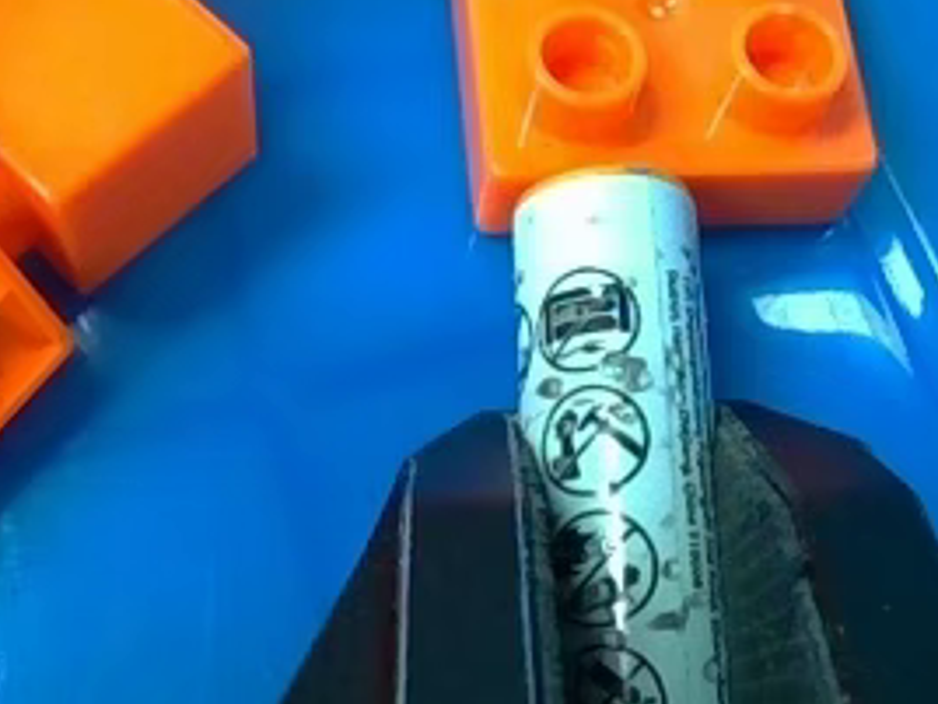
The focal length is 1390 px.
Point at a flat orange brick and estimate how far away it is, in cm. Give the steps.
Pixel: (670, 33)
Endpoints: (458, 41), (853, 32)
Size in the image = sqrt((853 - 458)**2 + (41 - 32)**2) = 395 px
Real size ~ 3.3 cm
Depth = focal length * real size / size in the image = 1390 * 3.3 / 395 = 11.6 cm
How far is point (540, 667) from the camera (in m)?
0.069
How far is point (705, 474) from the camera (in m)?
0.096
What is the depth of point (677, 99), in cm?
11.3
